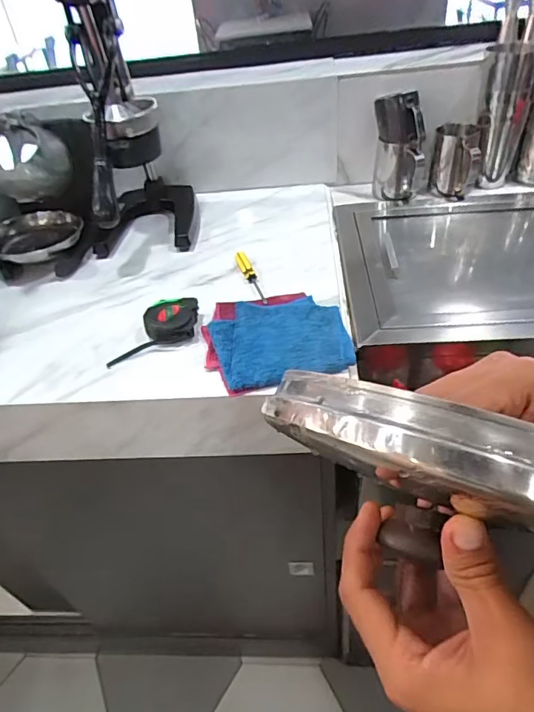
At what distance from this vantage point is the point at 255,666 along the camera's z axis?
122.4 centimetres

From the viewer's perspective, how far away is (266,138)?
943mm

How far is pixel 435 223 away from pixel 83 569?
3.304 ft

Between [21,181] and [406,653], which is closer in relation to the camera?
[406,653]

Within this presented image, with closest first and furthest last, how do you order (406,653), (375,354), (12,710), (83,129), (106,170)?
(406,653) < (375,354) < (106,170) < (83,129) < (12,710)

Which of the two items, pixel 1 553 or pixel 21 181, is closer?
pixel 21 181

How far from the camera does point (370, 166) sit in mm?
979

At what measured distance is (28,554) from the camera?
1.03m

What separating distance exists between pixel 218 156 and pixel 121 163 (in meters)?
0.23

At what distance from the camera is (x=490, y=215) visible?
0.88m

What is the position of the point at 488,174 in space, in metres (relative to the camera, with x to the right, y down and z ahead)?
(0.416, -0.342, 0.939)

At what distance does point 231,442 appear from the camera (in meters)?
0.66

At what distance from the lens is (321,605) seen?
112.7cm

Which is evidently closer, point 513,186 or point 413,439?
point 413,439

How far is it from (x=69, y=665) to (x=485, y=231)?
1.38 metres

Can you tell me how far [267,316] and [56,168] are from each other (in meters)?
0.46

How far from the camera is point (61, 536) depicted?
40.25 inches

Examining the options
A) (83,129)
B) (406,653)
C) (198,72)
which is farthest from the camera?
(198,72)

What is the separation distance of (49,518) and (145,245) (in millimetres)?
568

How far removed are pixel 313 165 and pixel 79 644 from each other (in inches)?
49.53

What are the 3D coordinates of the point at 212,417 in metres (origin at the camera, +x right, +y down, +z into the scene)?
(-0.068, 0.077, 0.621)

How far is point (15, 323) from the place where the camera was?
0.74 m

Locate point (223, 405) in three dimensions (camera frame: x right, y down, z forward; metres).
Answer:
(-0.054, 0.061, 0.605)
